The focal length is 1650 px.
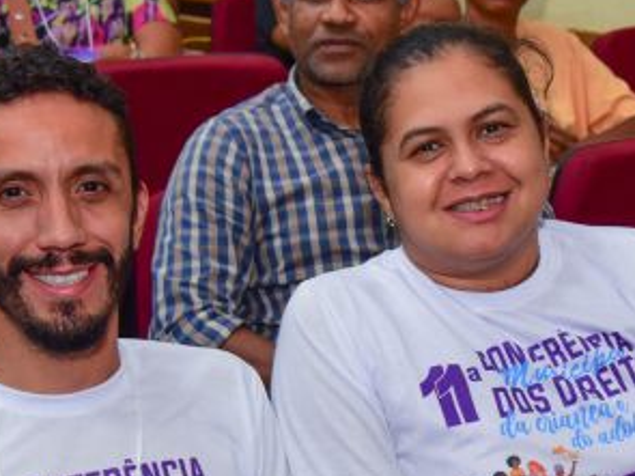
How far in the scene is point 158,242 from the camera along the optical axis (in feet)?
7.09

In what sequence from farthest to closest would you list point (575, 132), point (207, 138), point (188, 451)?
point (575, 132) > point (207, 138) > point (188, 451)

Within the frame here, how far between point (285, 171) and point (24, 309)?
783 mm

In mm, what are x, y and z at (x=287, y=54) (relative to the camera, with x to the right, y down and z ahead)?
(-74, -458, 4170)

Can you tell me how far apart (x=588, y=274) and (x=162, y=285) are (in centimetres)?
66

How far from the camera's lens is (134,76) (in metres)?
2.96

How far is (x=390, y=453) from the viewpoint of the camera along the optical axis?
5.08ft

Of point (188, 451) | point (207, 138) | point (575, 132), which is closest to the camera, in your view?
point (188, 451)

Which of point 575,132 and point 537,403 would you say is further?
point 575,132

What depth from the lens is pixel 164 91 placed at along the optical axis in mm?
3002

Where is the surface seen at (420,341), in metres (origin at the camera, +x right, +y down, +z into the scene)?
(0.10, 0.10, 1.59)

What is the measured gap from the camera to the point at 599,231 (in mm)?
1725

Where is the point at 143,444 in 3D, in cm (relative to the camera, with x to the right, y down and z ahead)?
(-15, 18, 148)

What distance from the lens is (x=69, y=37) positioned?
3909 mm

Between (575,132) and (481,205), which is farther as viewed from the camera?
(575,132)

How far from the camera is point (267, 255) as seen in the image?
7.25 ft

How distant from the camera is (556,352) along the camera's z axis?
161 centimetres

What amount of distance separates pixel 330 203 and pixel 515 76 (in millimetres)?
570

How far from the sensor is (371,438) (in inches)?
60.5

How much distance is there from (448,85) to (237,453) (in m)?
0.43

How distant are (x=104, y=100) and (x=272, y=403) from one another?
329 millimetres

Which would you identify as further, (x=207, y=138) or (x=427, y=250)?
(x=207, y=138)

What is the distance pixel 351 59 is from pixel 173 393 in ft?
2.89
